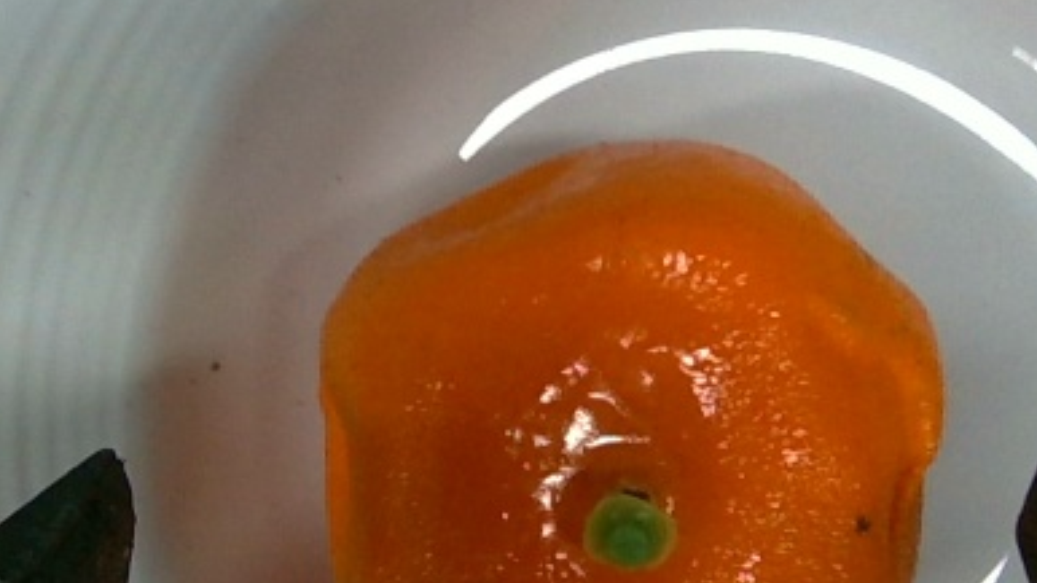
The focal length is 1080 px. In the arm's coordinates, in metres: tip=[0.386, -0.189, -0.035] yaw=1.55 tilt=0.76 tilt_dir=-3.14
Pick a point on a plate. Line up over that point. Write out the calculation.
Plate: pixel (76, 175)
Spot straight below the gripper: (572, 494)
Error right in the picture ≈ -0.060 m
Error up in the picture ≈ 0.040 m
Picture right, in the arm's axes = (cos(yaw), sin(yaw)) = (cos(1.55), sin(1.55)) = (0.021, 1.000)
Picture up, in the arm's axes = (-sin(yaw), cos(yaw)) = (-1.000, 0.021)
Move = error right × picture right + error up × picture up = -0.060 × (0.021, 1.000) + 0.040 × (-1.000, 0.021) = (-0.041, -0.059) m
Target = tip + move = (0.386, -0.189) + (-0.041, -0.059) = (0.345, -0.248) m
Distance to move = √((-0.041)² + (-0.059)²) = 0.072 m
Lined up before the move (within 0.02 m)? 0.072 ≥ 0.02, so no
